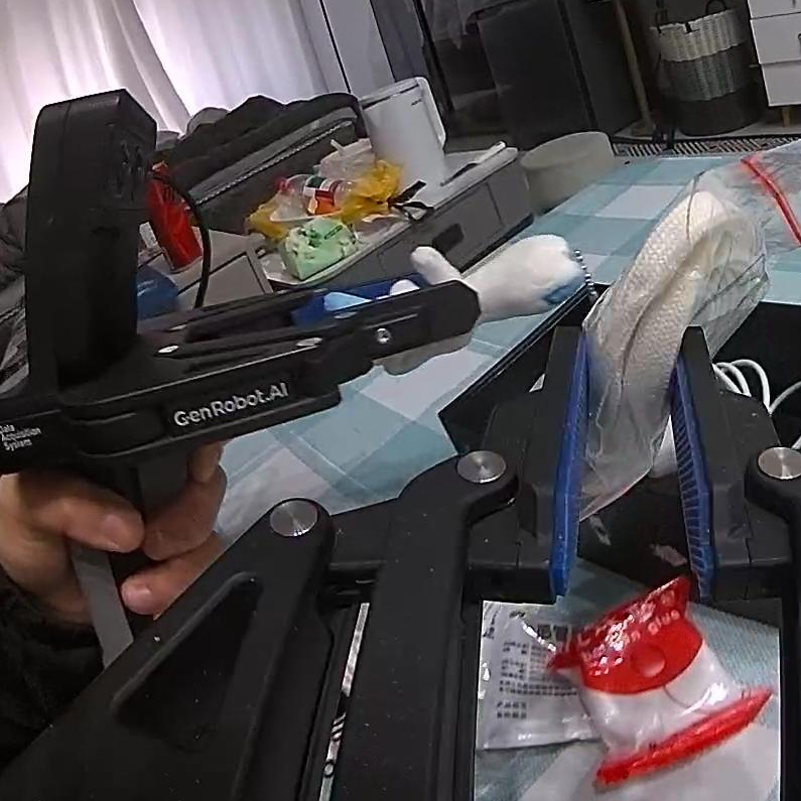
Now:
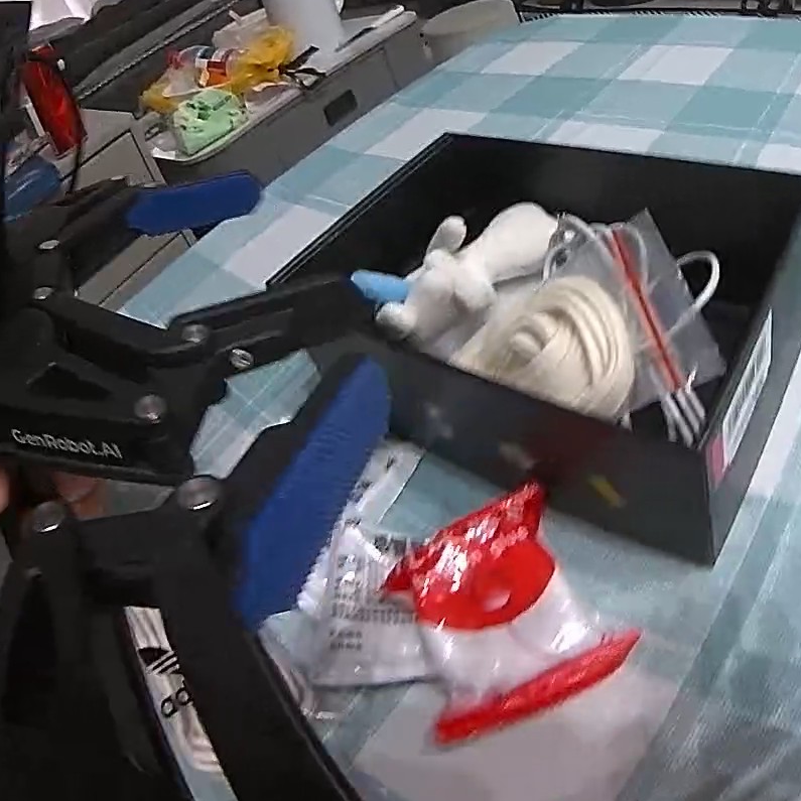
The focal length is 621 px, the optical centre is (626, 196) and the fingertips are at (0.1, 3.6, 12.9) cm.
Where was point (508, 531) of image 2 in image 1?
[662, 614]
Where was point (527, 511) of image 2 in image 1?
[678, 597]
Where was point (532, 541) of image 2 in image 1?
[683, 621]
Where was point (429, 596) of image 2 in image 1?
[595, 668]
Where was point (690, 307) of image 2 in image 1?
out of view
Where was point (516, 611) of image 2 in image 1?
[670, 677]
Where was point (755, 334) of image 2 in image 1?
out of view
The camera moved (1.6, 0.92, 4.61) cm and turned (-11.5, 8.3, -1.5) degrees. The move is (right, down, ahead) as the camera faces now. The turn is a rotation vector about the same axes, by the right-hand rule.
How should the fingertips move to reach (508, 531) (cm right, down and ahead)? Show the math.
Same point in image 1: (662, 614)
Lens distortion: too large to triangulate
Depth ≈ 16.0 cm
Right of the camera ≈ -3.5 cm
Down from the camera ≈ 9.8 cm
From the fingertips = (right, down, depth) − fingertips = (-3.5, 9.8, 16.0) − (0.1, 3.6, 12.9) = (-3.6, 6.2, 3.1) cm
Between the fingers? no
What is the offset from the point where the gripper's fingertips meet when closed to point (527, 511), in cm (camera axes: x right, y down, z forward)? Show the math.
Same point in image 1: (678, 597)
Lens distortion: too large to triangulate
Depth ≈ 17.0 cm
Right of the camera ≈ -3.0 cm
Down from the camera ≈ 9.6 cm
From the fingertips = (right, down, depth) − fingertips = (-3.0, 9.6, 17.0) − (0.1, 3.6, 12.9) = (-3.1, 6.0, 4.1) cm
Between the fingers? no
